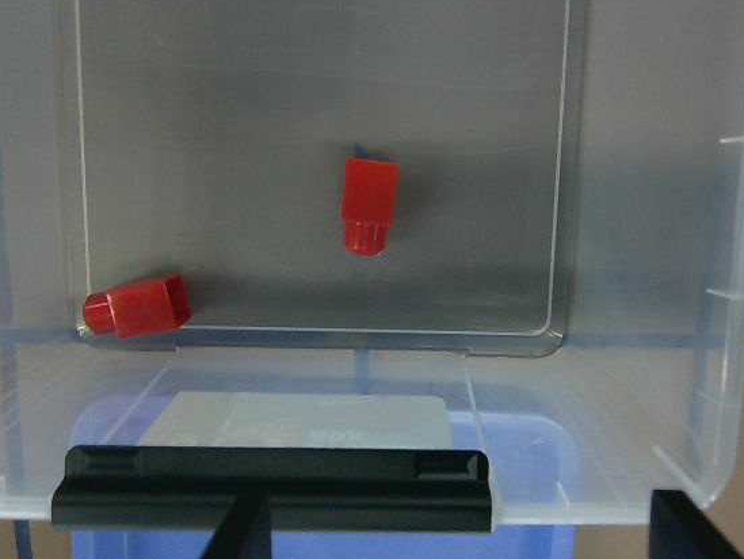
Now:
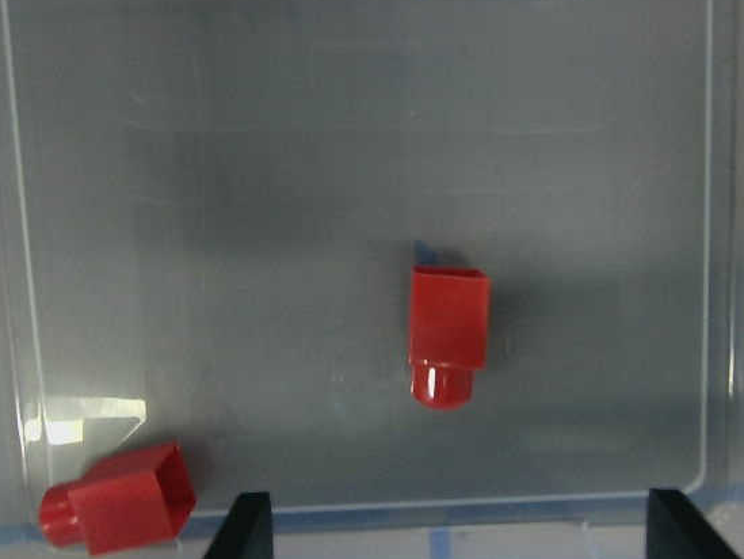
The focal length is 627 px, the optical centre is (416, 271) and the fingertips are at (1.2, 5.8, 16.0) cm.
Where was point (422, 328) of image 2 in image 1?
[351, 196]
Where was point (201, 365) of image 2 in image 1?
[200, 222]
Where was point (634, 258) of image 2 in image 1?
[507, 165]
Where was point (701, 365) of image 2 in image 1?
[551, 245]
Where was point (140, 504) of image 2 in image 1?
[154, 302]
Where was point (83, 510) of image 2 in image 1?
[116, 303]
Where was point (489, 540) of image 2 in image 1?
[397, 361]
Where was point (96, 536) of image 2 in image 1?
[123, 323]
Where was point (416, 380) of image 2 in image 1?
[346, 234]
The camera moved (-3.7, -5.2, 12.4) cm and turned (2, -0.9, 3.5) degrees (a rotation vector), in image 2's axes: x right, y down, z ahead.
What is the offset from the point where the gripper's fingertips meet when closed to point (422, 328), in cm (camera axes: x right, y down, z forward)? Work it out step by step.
Same point in image 1: (351, 196)
Lens distortion: small
With the camera's turn undone = (351, 196) rotated by (-2, 0.9, -3.5) degrees = (357, 222)
Shift in y = 222 - 328 = -106 px
Pixels from centre = 222 - 271 = -49 px
Depth = (focal length * move down - pixels from centre * move ahead) / shift = (627 * (-5.2) - (-49) * 12.4) / (-106) = (-3260.4 - (-607.6)) / (-106) = -2652.8 / (-106) = 25.0 cm
Right of the camera = (x - centre x) * depth / focal length = (422 - 416) * 25.0 / 627 = 0.2 cm
Down from the camera = (y - centre y) * depth / focal length = (328 - 271) * 25.0 / 627 = 2.3 cm
Offset = (right, down, depth) - fingertips = (0.2, 2.3, 25.0) - (1.2, 5.8, 16.0) = (-1.0, -3.5, 9.0) cm
Would the fingertips close on that exact spot? no
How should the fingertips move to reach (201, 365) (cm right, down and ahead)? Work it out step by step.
Same point in image 1: (200, 222)
Lens distortion: small
With the camera's turn undone = (200, 222) rotated by (-2, 0.9, -3.5) degrees = (209, 257)
Shift in y = 257 - 365 = -108 px
Pixels from centre = 257 - 271 = -14 px
Depth = (focal length * move down - pixels from centre * move ahead) / shift = (627 * (-5.2) - (-14) * 12.4) / (-108) = (-3260.4 - (-173.6)) / (-108) = -3086.8 / (-108) = 28.6 cm
Right of the camera = (x - centre x) * depth / focal length = (201 - 416) * 28.6 / 627 = -9.8 cm
Down from the camera = (y - centre y) * depth / focal length = (365 - 271) * 28.6 / 627 = 4.3 cm
Offset = (right, down, depth) - fingertips = (-9.8, 4.3, 28.6) - (1.2, 5.8, 16.0) = (-11.0, -1.5, 12.6) cm
Would the fingertips close on that exact spot? no
